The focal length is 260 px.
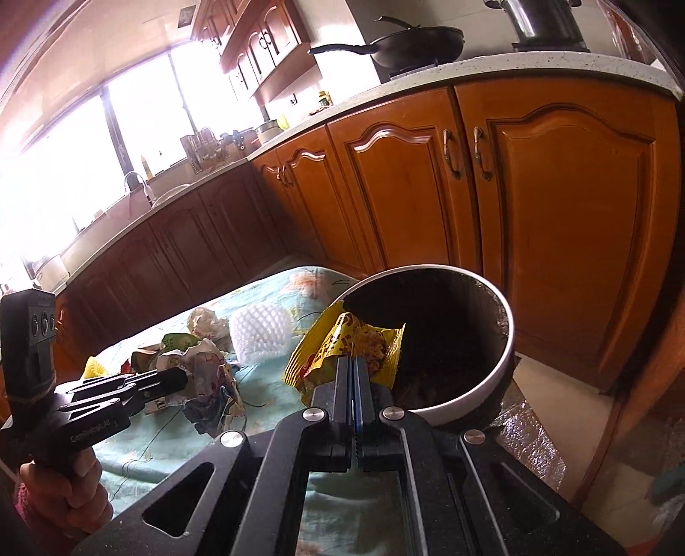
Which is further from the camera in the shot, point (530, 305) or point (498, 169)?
point (530, 305)

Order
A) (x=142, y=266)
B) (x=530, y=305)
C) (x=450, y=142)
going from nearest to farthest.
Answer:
(x=450, y=142), (x=530, y=305), (x=142, y=266)

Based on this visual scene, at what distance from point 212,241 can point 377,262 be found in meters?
1.059

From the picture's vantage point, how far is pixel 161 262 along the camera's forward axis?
1282 mm

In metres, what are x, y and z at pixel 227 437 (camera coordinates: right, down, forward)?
(-0.036, 0.043, 0.065)

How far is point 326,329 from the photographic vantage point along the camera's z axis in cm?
15.6

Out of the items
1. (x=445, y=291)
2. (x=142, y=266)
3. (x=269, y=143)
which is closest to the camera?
(x=445, y=291)

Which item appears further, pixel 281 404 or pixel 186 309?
pixel 186 309

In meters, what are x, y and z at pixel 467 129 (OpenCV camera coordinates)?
(0.237, -0.325, 0.411)

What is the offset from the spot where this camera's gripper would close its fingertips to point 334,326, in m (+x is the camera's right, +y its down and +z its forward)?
(-0.009, -0.017, 0.024)

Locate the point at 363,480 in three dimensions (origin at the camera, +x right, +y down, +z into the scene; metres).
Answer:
(0.014, 0.164, 0.190)

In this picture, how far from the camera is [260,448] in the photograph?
6.8cm

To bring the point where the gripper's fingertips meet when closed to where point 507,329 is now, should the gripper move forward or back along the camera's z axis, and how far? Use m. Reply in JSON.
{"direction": "forward", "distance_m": 0.081}

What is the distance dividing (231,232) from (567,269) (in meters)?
1.619

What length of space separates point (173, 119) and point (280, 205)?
1.384 m

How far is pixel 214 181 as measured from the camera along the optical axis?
131.8 cm

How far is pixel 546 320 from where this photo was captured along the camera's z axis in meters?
0.514

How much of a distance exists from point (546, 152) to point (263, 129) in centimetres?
163.8

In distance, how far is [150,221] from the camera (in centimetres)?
116.9

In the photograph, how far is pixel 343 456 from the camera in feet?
0.223

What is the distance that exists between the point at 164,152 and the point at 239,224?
0.972 m

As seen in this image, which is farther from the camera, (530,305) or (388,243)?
(388,243)

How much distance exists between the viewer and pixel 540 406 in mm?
512

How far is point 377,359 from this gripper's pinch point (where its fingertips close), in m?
0.022

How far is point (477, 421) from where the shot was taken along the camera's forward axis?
180 mm

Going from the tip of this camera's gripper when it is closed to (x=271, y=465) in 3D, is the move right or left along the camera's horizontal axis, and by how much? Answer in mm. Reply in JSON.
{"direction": "left", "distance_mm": 21}

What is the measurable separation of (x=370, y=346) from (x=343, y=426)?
74mm
